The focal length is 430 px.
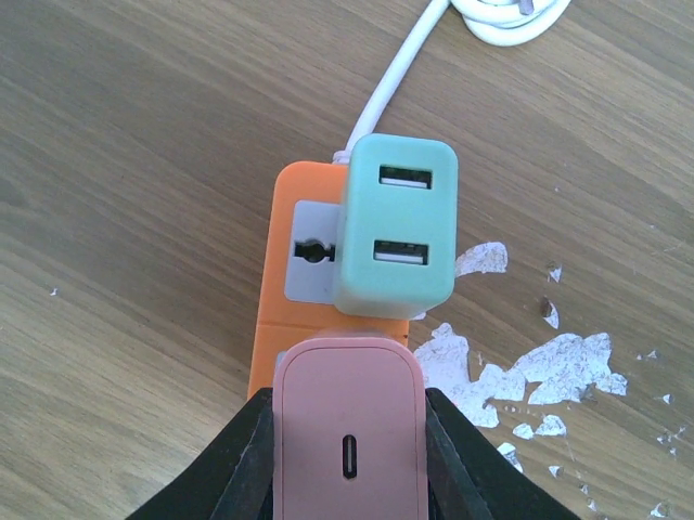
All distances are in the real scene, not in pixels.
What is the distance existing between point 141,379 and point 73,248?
5.8cm

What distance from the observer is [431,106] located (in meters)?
0.18

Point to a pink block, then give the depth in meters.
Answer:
[347, 433], 0.079 meters

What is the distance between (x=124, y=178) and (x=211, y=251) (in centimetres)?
4.7

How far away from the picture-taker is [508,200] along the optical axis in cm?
18.0

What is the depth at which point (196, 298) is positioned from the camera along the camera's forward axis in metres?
0.16

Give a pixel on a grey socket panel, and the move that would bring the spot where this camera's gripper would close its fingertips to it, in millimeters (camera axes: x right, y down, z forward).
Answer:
[308, 255], offset (-12, -37, 40)

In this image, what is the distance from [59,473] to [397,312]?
13.7cm

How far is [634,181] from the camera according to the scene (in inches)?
7.33

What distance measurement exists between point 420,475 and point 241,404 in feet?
0.32

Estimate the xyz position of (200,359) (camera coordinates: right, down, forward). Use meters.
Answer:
(-0.055, 0.036, 0.161)

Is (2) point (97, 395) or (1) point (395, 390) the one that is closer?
(1) point (395, 390)

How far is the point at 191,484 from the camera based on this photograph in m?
0.06

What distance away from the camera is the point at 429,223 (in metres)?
0.10

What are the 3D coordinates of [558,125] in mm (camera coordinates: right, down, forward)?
(95, -62, 188)

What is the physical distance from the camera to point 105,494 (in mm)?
150

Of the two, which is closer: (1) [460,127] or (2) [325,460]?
(2) [325,460]

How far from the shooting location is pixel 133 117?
174 mm

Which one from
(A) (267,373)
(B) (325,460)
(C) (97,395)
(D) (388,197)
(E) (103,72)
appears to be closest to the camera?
(B) (325,460)
